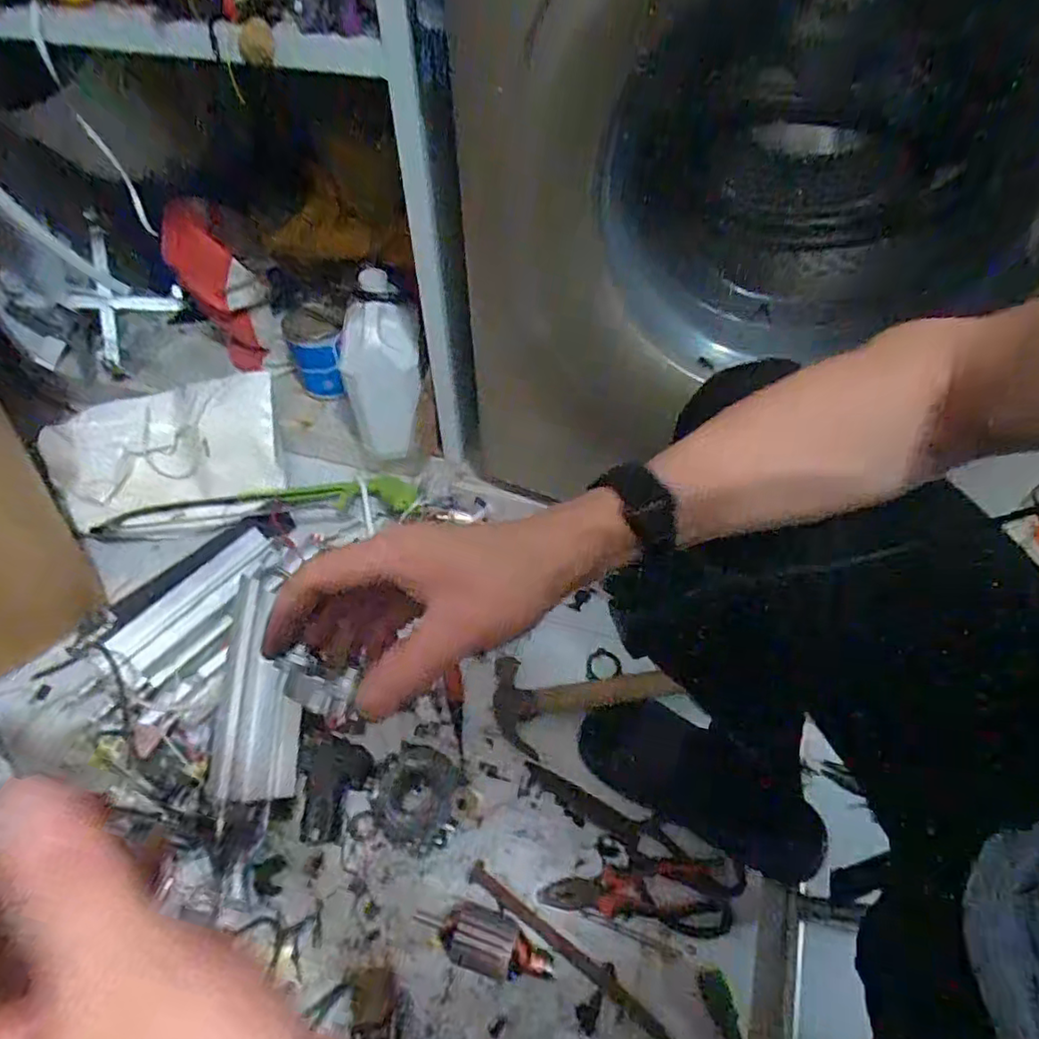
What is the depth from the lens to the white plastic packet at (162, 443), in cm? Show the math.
Edges: (49, 476), (275, 428)
Real span across the view ≈ 36.2 cm
Span in pixels = √((275 − 49)² + (476 − 428)²) = 231 px
Focal length ≈ 620 px
Distance from the camera = focal length × real span / span in pixels = 620 × 36.2 / 231 = 97.2 cm
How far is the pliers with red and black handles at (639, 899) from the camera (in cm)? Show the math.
Edges: (540, 888), (739, 895)
Real span across the view ≈ 21.4 cm
Span in pixels = √((739 − 540)² + (895 − 888)²) = 199 px
Distance from the camera = focal length × real span / span in pixels = 620 × 21.4 / 199 = 66.7 cm
